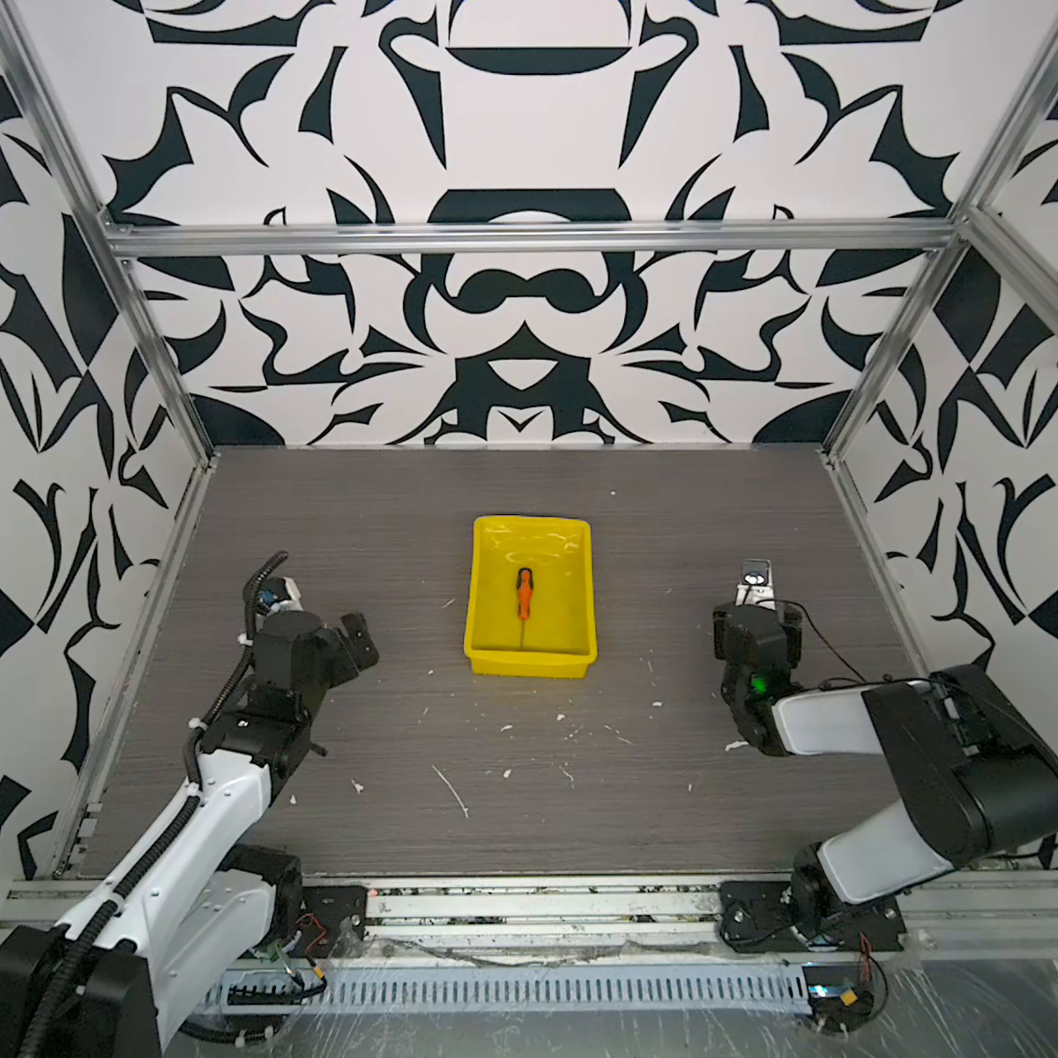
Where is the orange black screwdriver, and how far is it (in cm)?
(525, 579), 102.6 cm
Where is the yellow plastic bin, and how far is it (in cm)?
(556, 638), 99.1 cm
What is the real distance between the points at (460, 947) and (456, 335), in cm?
85.9
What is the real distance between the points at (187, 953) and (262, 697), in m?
0.21
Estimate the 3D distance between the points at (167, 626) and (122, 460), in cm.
26.5
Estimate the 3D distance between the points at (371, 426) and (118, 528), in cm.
45.3
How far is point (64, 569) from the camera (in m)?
0.90
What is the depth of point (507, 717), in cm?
91.1
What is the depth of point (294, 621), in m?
0.67
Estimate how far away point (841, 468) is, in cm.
127.3
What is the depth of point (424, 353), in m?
1.13
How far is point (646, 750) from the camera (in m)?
0.88
